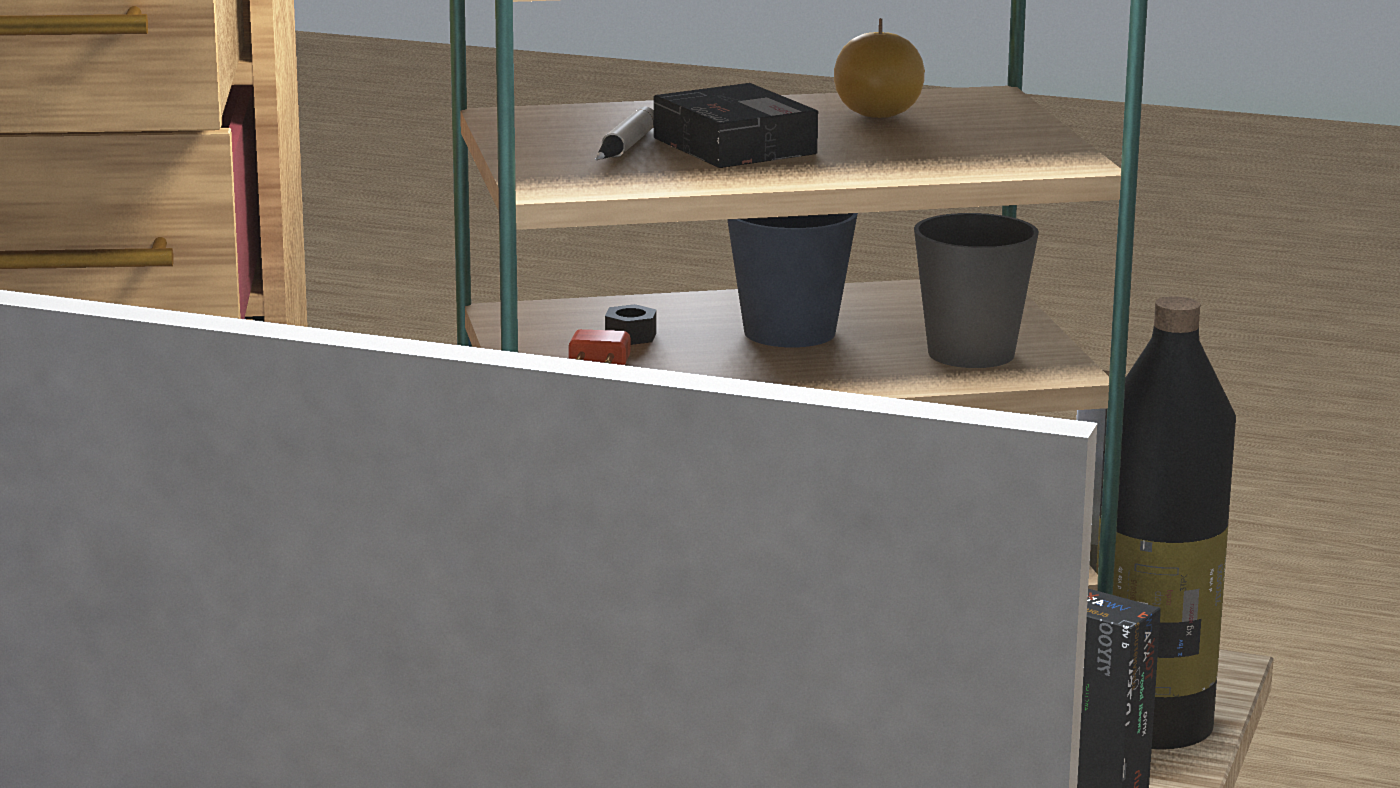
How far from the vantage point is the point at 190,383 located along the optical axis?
1.423 metres

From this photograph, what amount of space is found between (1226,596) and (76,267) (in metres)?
2.390

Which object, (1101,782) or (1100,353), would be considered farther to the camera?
(1100,353)

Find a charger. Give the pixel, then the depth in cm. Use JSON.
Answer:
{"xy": [600, 346], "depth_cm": 186.6}

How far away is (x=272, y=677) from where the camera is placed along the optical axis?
57.59 inches

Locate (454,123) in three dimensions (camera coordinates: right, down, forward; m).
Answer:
(-0.165, -0.182, 1.950)

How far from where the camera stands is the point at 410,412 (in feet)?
4.549

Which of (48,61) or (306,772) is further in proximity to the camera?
(48,61)

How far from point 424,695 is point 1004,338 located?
0.581 meters

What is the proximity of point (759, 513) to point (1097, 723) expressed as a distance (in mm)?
551

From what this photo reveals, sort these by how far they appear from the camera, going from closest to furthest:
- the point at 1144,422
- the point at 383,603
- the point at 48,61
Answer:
the point at 383,603 → the point at 48,61 → the point at 1144,422

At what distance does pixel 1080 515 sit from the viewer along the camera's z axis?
128.8 centimetres

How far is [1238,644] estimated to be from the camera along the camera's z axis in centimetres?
370.0

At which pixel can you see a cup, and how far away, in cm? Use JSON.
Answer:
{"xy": [974, 285], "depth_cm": 184.9}

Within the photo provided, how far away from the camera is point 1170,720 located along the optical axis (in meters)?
2.004

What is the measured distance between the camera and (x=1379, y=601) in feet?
12.569

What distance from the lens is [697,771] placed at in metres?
1.397

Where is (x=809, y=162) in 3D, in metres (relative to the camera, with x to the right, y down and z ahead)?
(0.069, -0.146, 1.825)

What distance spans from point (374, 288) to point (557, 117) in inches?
125.89
